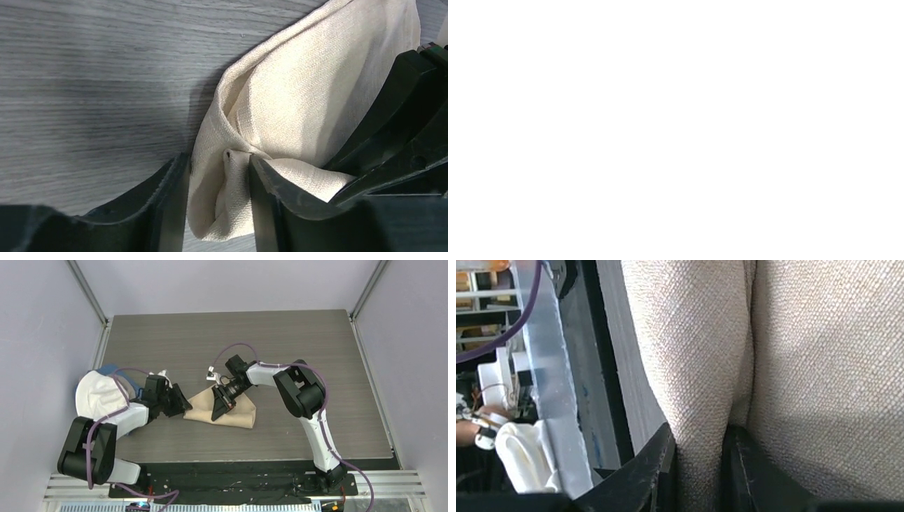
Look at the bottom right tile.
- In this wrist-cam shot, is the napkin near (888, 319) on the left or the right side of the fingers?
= right
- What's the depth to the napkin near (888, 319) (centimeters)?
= 8.8
